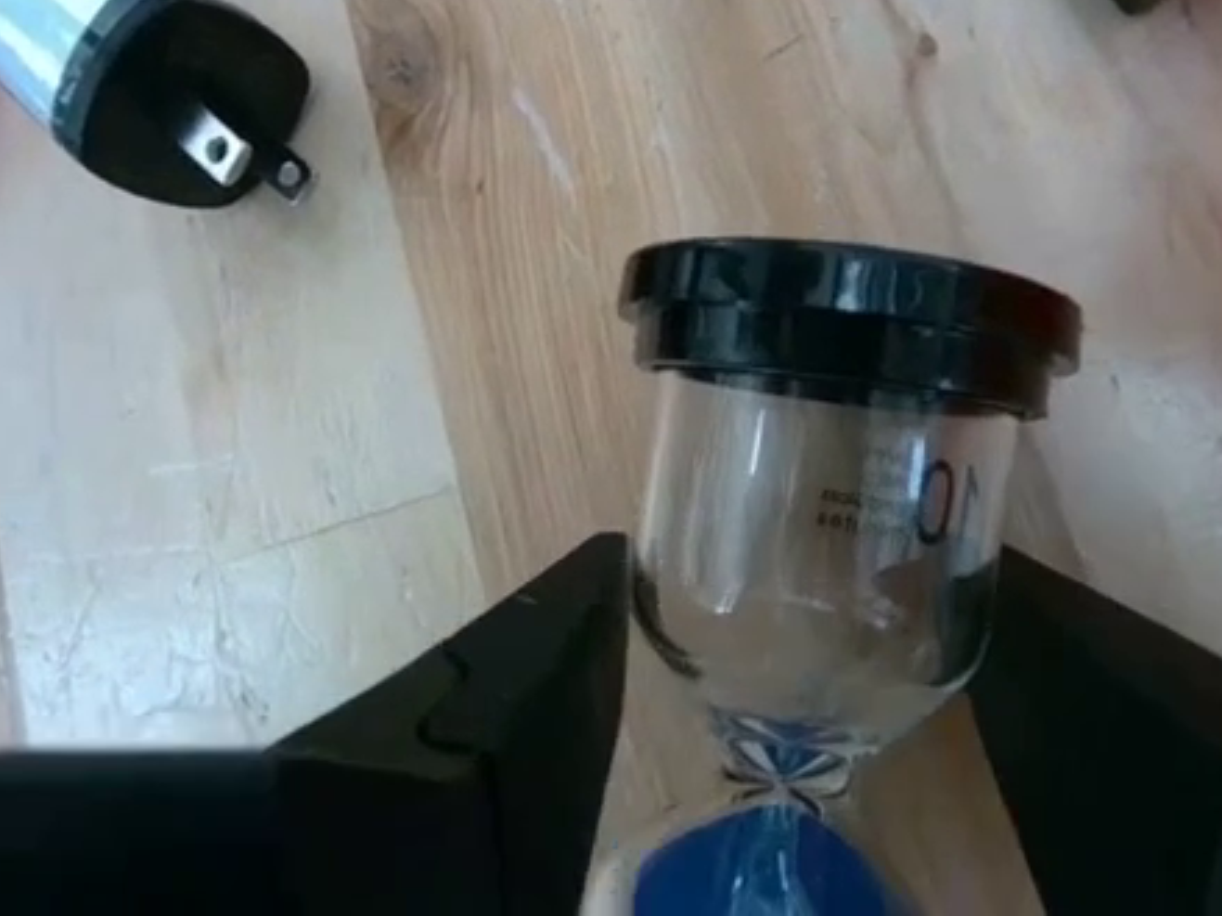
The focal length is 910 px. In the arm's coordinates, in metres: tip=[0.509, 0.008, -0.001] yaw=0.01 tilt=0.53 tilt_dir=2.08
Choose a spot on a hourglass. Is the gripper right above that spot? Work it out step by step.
Hourglass: pixel (833, 513)
Going straight down, the gripper lands at: (795, 571)
Error right in the picture ~ 0.008 m
Error up in the picture ~ 0.007 m
Picture right, in the arm's axes = (cos(yaw), sin(yaw)) = (cos(0.01), sin(0.01)) = (1.000, 0.010)
Picture up, in the arm's axes = (-sin(yaw), cos(yaw)) = (-0.010, 1.000)
Move = error right * picture right + error up * picture up = 0.008 * (1.000, 0.010) + 0.007 * (-0.010, 1.000) = (0.008, 0.007) m
Goal = tip + move = (0.509, 0.008) + (0.008, 0.007) = (0.517, 0.015) m
Distance to move = sqrt(0.008**2 + 0.007**2) = 0.011 m
Lined up (within 0.02 m)? 0.011 < 0.02, so yes
